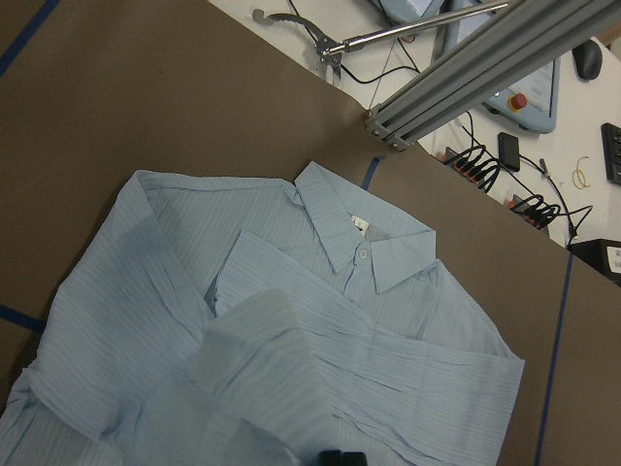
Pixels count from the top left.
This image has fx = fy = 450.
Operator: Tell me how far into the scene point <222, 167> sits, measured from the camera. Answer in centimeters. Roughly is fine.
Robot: 51 cm
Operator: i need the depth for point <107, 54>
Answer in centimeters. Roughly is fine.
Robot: 47 cm
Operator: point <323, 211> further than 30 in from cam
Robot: No
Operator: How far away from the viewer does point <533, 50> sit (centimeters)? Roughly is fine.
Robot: 42 cm
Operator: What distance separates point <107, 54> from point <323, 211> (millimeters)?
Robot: 289 mm
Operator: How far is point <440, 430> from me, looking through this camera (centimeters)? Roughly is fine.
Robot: 56 cm
